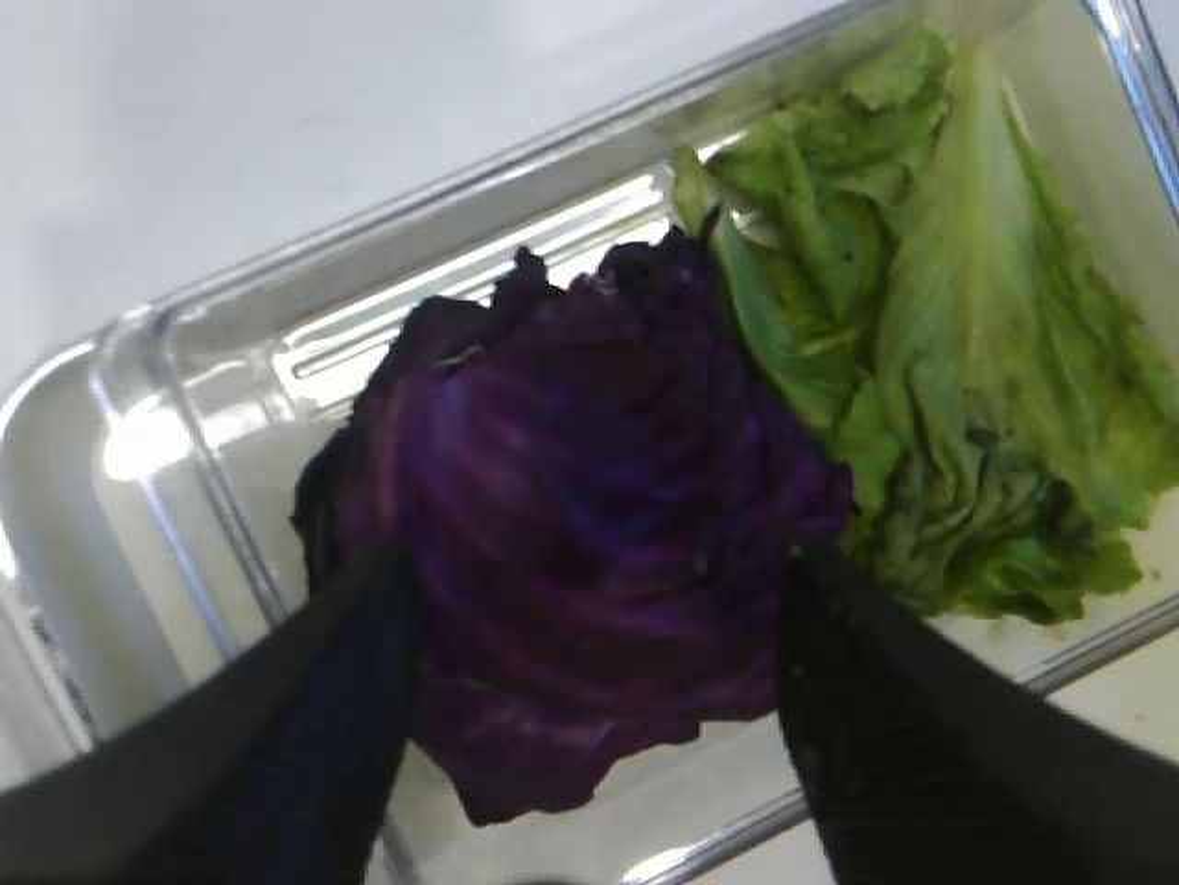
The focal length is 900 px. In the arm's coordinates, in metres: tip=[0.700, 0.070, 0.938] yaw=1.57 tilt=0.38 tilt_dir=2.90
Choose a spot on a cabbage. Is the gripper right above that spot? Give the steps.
Cabbage: at (590, 480)
Going straight down, the gripper lands at: (571, 549)
Offset right in the picture ≈ 0.004 m
Offset up in the picture ≈ 0.013 m
Picture right, in the arm's axes = (cos(yaw), sin(yaw)) = (cos(1.57), sin(1.57)) = (0.001, 1.000)
Picture up, in the arm's axes = (-sin(yaw), cos(yaw)) = (-1.000, 0.001)
Move = offset right × picture right + offset up × picture up = 0.004 × (0.001, 1.000) + 0.013 × (-1.000, 0.001) = (-0.013, 0.004) m
Target = tip + move = (0.700, 0.070) + (-0.013, 0.004) = (0.687, 0.074) m
Distance to move = √((-0.013)² + 0.004²) = 0.014 m
Lined up (within 0.02 m)? 0.014 < 0.02, so yes
